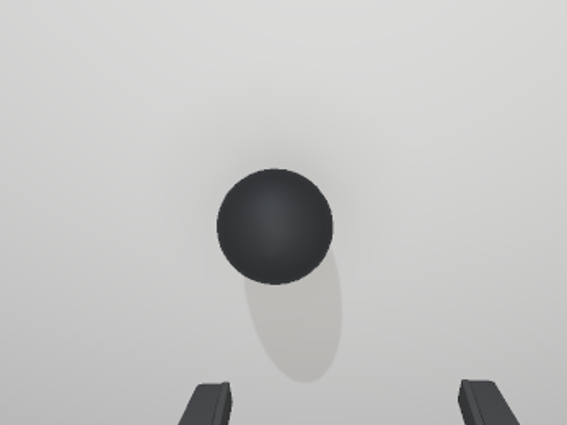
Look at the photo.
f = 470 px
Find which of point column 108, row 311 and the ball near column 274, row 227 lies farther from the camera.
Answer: Point column 108, row 311, by depth.
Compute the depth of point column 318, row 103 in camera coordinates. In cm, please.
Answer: Close to 18.8 cm.
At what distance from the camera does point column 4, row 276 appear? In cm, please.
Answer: 23.5 cm.
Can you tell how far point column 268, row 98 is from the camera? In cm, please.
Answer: 18.8 cm.
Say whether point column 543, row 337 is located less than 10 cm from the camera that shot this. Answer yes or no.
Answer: No.
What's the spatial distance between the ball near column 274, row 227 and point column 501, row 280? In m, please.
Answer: Estimated: 0.127 m.
